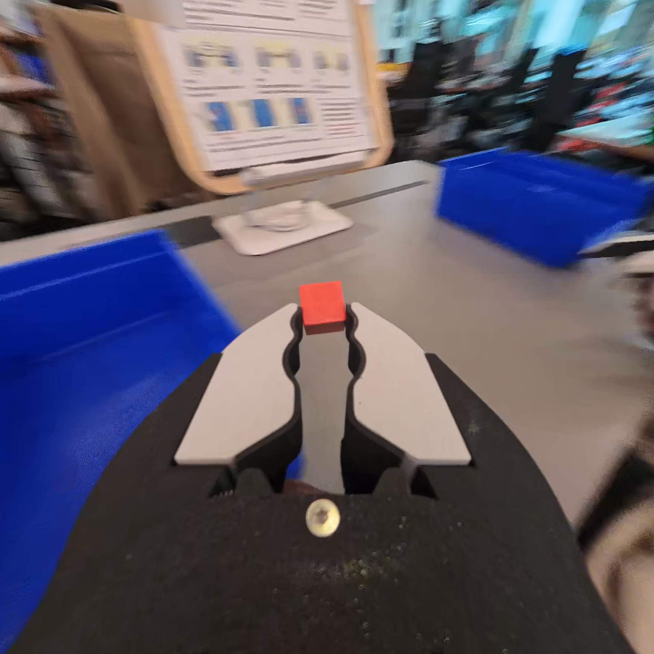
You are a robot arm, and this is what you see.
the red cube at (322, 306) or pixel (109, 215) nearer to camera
the red cube at (322, 306)
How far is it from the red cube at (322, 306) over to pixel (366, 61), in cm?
51.4cm
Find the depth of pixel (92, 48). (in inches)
42.4in
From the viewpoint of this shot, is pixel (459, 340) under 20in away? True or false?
true
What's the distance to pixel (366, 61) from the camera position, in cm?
43.2cm
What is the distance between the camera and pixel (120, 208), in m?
1.378m
